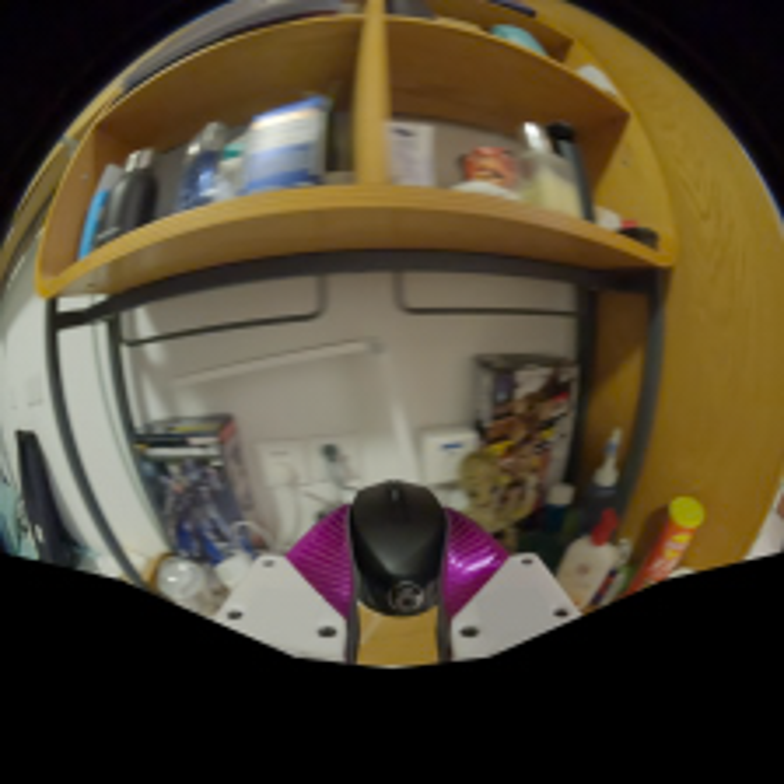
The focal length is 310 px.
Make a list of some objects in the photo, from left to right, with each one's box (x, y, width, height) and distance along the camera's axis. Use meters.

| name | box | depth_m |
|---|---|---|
| wooden shelf | [38, 186, 630, 112] | 0.197 |
| colorful box | [136, 416, 130, 148] | 0.398 |
| white power outlet | [256, 441, 52, 45] | 0.498 |
| white power outlet | [308, 434, 56, 49] | 0.514 |
| white power outlet | [420, 427, 60, 59] | 0.492 |
| red food container | [462, 147, 56, 42] | 0.302 |
| colorful box | [462, 354, 116, 178] | 0.475 |

